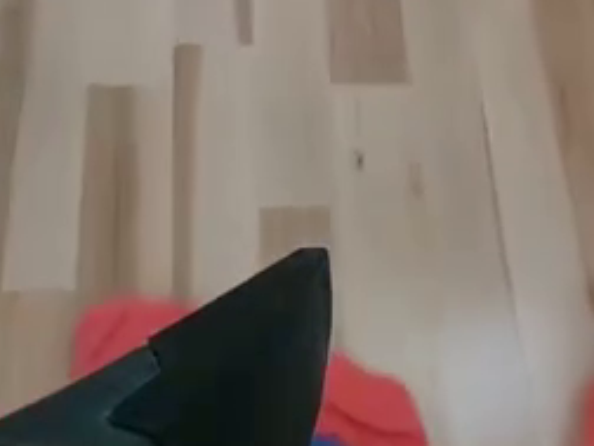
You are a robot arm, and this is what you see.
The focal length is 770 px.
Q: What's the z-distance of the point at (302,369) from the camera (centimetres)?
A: The point at (302,369) sits about 9.6 centimetres away.
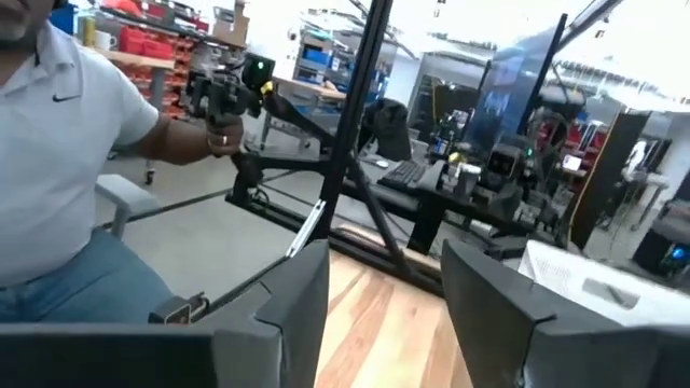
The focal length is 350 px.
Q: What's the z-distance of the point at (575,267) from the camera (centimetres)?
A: The point at (575,267) sits about 56.5 centimetres away.
